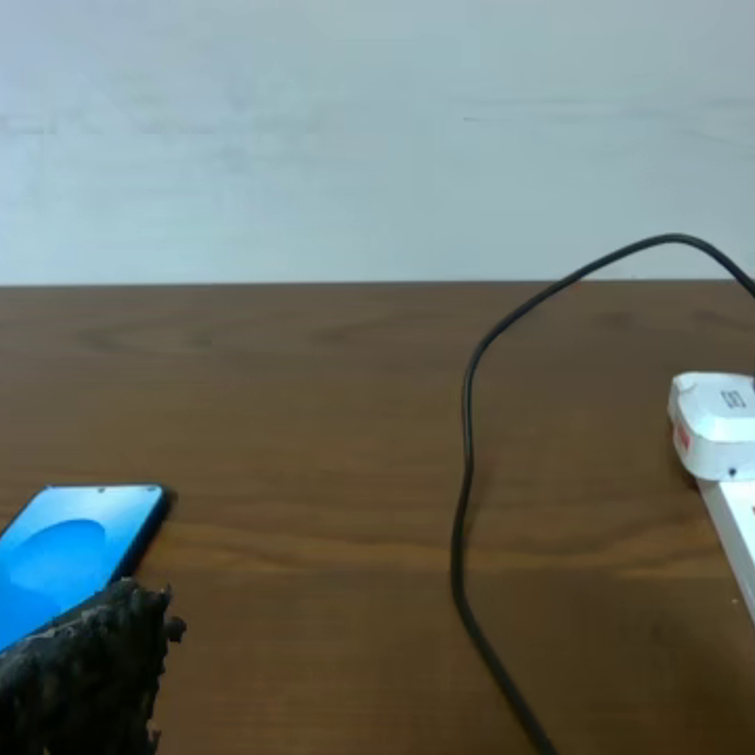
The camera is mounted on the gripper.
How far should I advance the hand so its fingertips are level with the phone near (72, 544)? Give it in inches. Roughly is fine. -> 8 in
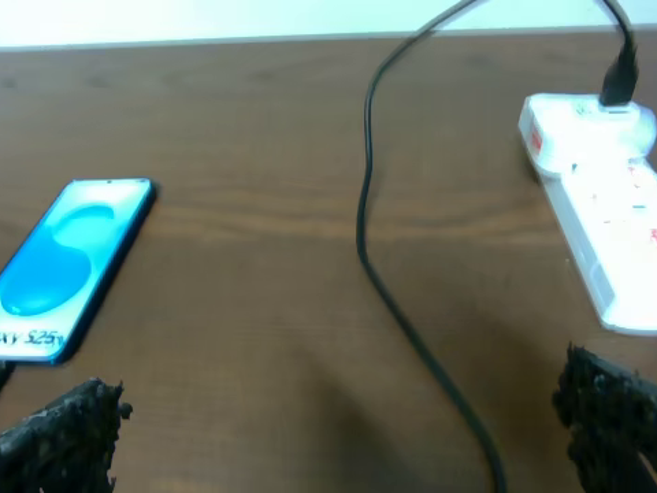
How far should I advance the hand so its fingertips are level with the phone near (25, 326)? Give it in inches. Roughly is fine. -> 6 in
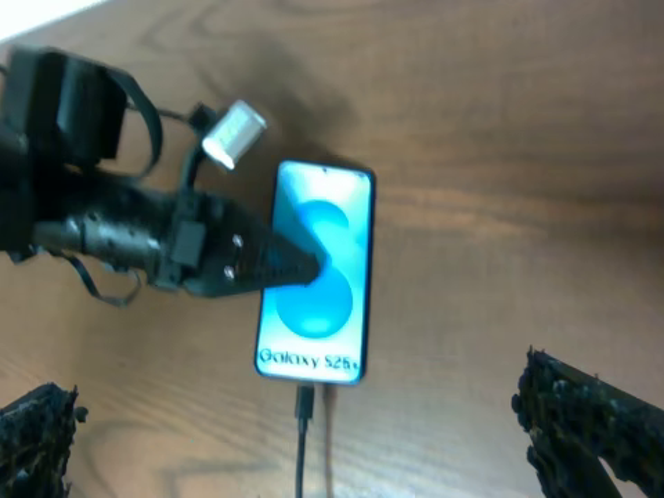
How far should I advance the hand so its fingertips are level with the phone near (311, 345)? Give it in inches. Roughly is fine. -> 7 in
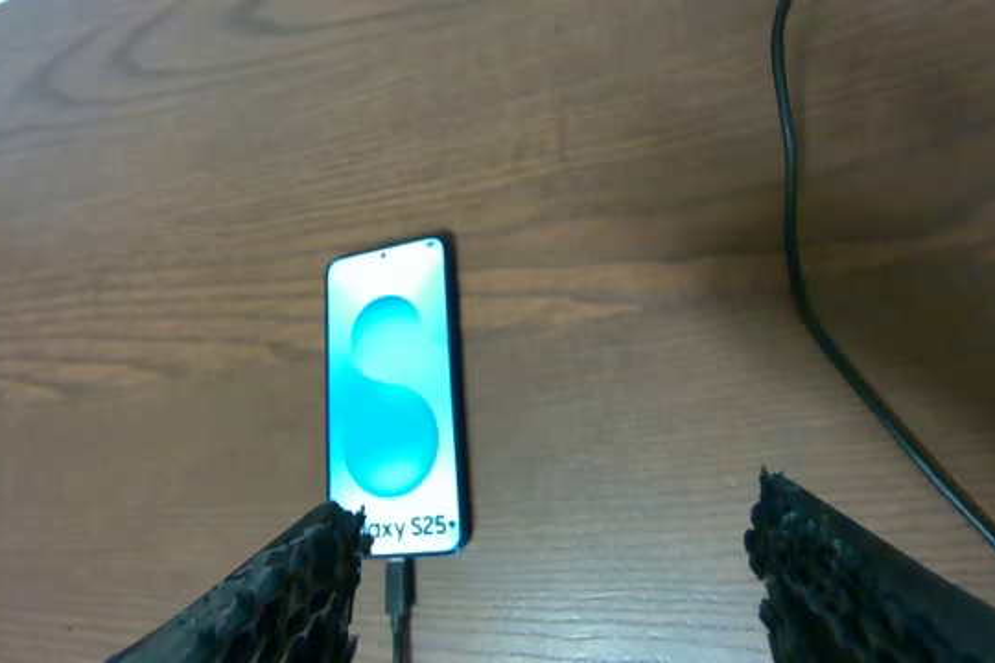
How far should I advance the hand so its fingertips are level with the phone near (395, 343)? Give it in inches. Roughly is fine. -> 8 in
